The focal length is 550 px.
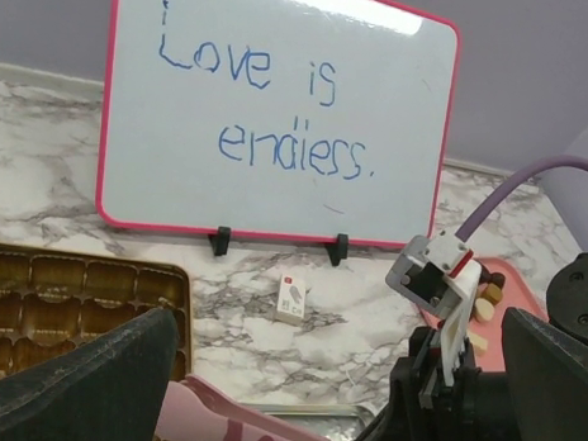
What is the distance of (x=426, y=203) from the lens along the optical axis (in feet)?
2.390

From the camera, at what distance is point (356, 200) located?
688 millimetres

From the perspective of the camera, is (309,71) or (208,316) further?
(309,71)

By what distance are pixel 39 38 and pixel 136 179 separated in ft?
0.846

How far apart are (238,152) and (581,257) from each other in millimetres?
433

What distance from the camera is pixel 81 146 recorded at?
67.3 centimetres

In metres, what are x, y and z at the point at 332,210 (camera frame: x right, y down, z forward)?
(0.050, -0.011, 0.677)

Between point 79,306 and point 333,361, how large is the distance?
26.1 centimetres

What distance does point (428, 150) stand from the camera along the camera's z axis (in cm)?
71.9

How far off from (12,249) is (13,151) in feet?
0.598

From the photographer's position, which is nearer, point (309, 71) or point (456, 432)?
point (456, 432)

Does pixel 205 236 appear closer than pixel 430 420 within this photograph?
No

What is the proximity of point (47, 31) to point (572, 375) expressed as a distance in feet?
2.438

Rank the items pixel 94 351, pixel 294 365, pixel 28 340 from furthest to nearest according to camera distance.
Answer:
pixel 294 365 → pixel 28 340 → pixel 94 351

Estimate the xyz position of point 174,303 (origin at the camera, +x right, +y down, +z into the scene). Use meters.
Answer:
(-0.112, 0.080, 0.540)

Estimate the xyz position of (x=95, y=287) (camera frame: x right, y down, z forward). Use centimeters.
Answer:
(-17.5, 6.0, 51.4)

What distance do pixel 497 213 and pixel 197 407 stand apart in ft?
2.338

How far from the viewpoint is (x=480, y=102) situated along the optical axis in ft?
3.002

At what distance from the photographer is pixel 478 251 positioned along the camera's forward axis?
83.5 cm

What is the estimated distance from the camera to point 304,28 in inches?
24.90

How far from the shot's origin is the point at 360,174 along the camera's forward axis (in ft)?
2.248

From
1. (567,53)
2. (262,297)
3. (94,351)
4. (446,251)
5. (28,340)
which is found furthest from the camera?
(567,53)

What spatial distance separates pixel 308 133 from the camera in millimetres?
651
